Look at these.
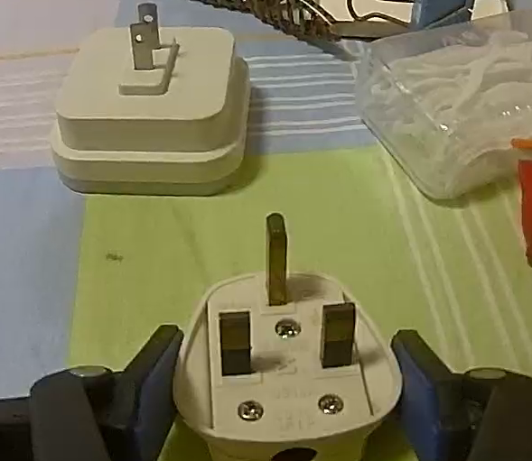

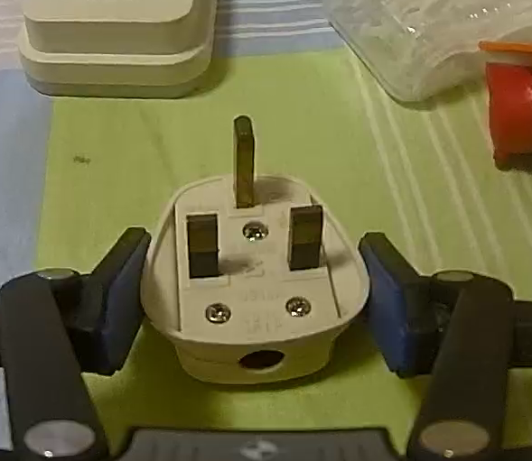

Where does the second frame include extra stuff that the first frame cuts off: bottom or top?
bottom

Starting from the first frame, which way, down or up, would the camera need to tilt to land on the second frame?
down

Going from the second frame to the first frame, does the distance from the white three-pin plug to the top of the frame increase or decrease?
increase

